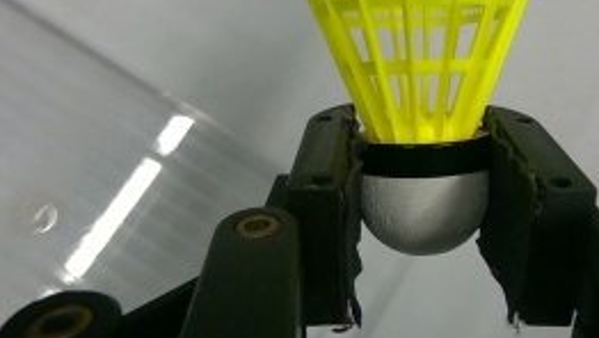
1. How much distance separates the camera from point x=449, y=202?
8.9 cm
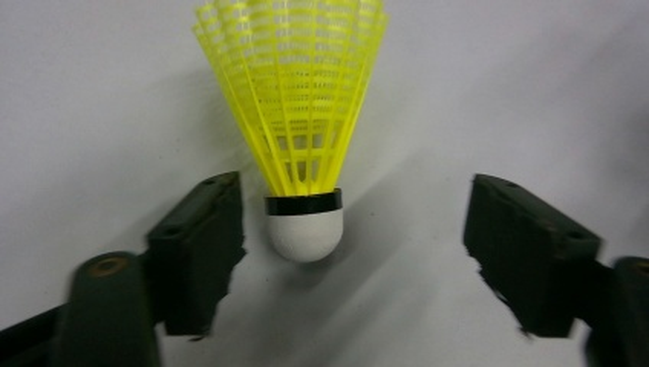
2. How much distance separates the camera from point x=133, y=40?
13.6 cm
